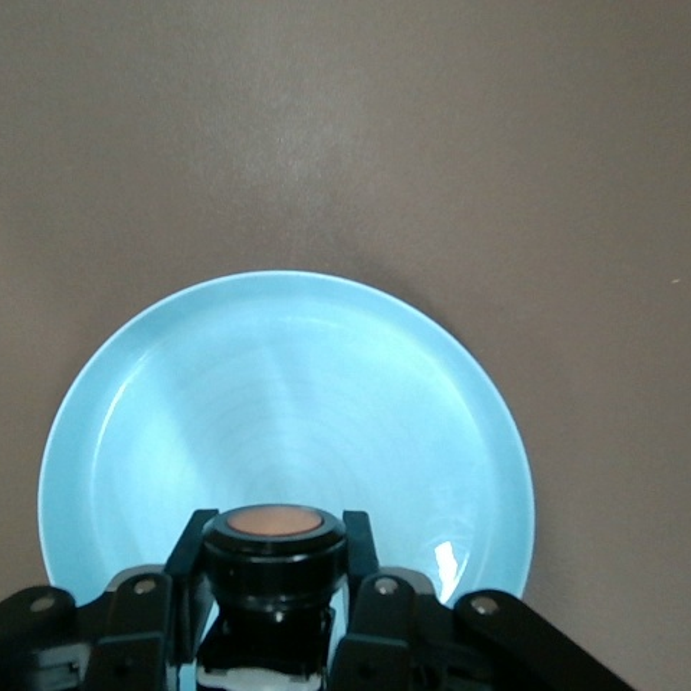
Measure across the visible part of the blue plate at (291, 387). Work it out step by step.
Physical size ≈ 17.3 cm
Opposite edges: (49, 437), (517, 435)
Size in pixels = √((517 − 49)² + (437 − 435)²) = 468 px
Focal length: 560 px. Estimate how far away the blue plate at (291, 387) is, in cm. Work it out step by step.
Distance from the camera = focal length × physical size / size in pixels = 560 × 17.3 / 468 = 20.7 cm
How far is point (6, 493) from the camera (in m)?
0.230
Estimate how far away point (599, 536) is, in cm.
22.2
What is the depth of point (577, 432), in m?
0.220
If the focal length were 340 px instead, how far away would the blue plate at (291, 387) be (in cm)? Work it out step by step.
Distance from the camera = focal length × physical size / size in pixels = 340 × 17.3 / 468 = 12.6 cm
